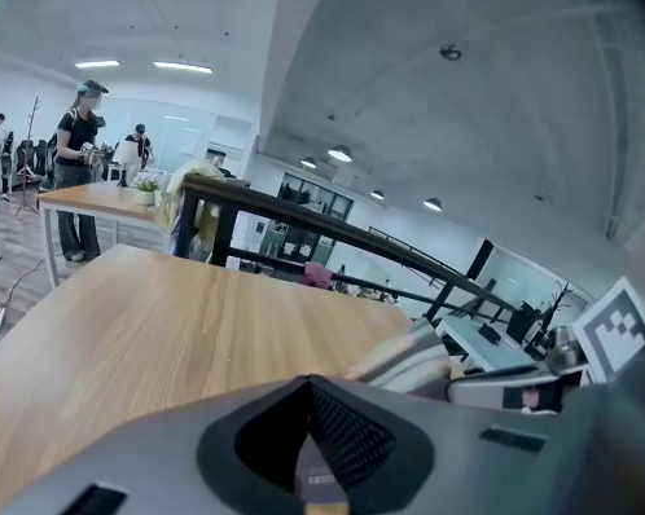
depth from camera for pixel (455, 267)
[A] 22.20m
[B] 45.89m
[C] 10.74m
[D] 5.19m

[D]

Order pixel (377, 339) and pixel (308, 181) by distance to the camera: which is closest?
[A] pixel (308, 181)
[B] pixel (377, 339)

[B]

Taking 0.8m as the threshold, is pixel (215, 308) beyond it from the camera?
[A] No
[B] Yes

[A]

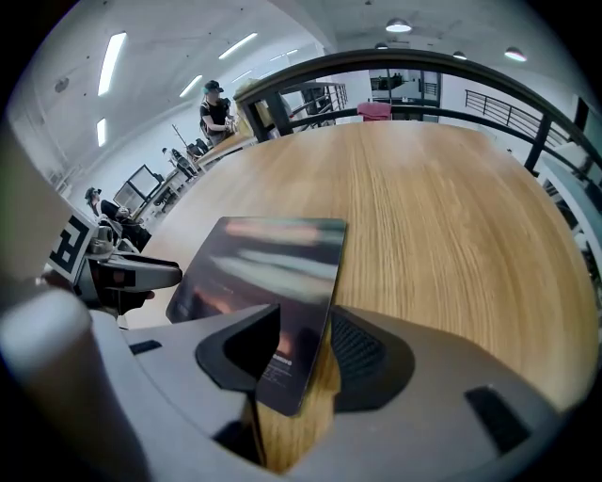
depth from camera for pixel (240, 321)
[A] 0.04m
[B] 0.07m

[B]

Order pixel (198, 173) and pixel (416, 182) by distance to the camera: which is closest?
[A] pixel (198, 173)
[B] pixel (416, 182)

[B]

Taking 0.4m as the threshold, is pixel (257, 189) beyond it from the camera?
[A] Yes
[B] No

[B]

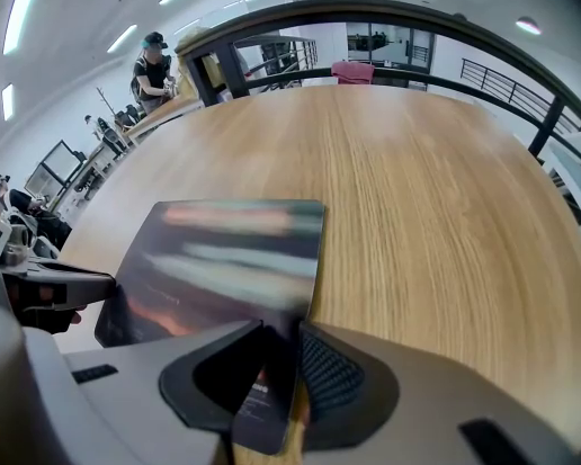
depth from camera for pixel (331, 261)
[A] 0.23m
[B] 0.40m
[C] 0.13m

[C]

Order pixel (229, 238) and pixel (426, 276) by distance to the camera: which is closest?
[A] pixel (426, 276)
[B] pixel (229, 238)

[A]

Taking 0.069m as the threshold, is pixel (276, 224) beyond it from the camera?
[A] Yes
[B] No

[A]

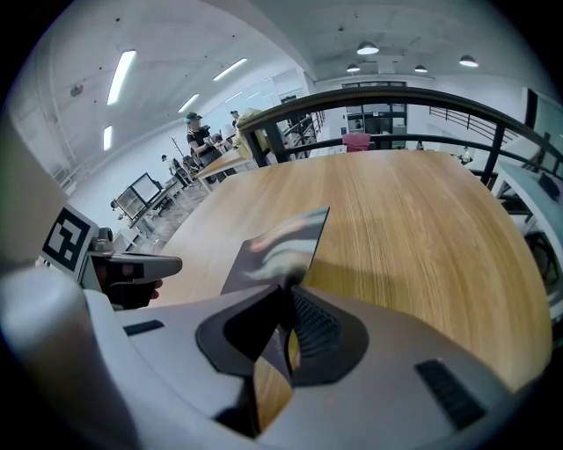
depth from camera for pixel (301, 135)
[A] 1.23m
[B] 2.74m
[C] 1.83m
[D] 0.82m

[C]

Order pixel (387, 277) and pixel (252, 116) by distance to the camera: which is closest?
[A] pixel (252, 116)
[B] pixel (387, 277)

[B]

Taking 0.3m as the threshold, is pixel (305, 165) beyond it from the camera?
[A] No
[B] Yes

[B]

